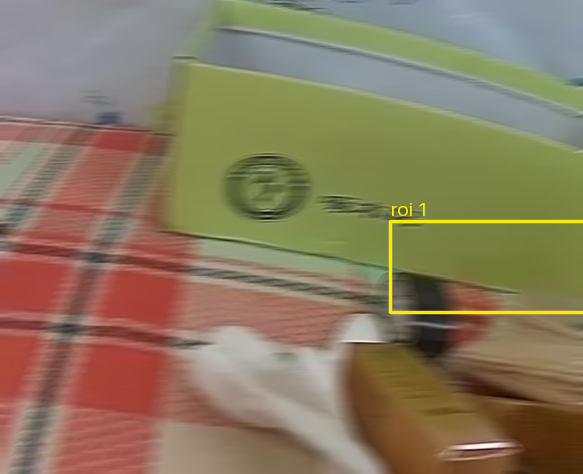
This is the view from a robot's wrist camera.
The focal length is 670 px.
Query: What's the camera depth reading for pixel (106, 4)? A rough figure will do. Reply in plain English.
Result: Looks like 16 in.
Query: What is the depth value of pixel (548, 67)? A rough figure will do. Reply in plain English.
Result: 17 in from the camera.
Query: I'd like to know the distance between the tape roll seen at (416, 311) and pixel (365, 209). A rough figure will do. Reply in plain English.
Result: They're about 3 in apart.
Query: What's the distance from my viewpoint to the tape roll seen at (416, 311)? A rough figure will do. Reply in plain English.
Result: That's 10 in.
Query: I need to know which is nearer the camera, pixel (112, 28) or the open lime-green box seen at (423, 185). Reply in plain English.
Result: The open lime-green box seen at (423, 185).
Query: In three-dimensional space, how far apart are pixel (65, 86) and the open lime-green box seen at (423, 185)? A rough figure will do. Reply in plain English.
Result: approx 11 in
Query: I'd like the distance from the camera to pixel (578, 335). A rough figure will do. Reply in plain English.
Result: The depth is 10 in.
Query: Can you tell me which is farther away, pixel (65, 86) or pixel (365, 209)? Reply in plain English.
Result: That's pixel (65, 86).
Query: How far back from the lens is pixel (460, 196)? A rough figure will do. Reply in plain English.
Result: Depth: 12 in.
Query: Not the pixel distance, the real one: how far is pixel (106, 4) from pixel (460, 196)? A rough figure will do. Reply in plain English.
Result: My estimate is 10 in.
